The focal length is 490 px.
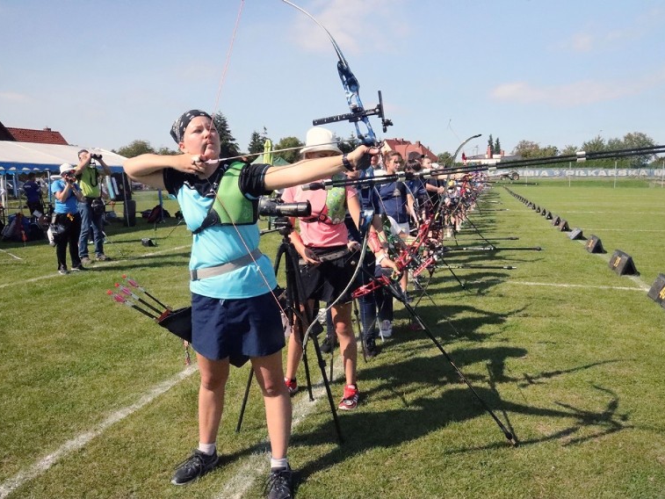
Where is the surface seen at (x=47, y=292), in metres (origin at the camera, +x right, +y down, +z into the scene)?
(-4.00, 0.61, 7.02)

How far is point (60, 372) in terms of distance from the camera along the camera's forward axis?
13.8 feet

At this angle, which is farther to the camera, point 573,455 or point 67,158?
point 67,158

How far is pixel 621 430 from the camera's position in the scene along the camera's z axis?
3069mm

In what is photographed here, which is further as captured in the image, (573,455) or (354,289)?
(354,289)

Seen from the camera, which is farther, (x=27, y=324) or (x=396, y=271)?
(x=27, y=324)

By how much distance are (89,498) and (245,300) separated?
1.32 m

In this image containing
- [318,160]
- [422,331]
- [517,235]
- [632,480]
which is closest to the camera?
[318,160]

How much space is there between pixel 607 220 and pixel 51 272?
1635 centimetres

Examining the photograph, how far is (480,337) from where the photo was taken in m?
4.88

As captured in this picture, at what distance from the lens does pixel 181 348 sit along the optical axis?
472cm

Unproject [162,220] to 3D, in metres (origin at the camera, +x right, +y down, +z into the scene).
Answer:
(-6.23, -1.05, 18.28)

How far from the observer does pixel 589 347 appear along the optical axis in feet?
14.8

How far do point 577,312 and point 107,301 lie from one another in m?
5.84

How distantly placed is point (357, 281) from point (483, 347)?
5.28 ft

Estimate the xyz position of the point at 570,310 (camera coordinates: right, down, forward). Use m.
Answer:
(2.77, 0.71, 5.72)

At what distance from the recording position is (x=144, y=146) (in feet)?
212

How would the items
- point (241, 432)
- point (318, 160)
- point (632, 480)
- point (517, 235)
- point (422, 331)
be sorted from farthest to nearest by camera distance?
point (517, 235), point (422, 331), point (241, 432), point (632, 480), point (318, 160)

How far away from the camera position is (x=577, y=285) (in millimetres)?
7022

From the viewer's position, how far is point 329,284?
353cm

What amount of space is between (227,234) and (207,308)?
397 mm

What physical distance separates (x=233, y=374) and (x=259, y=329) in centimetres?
187

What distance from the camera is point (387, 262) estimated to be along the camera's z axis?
3.35 meters
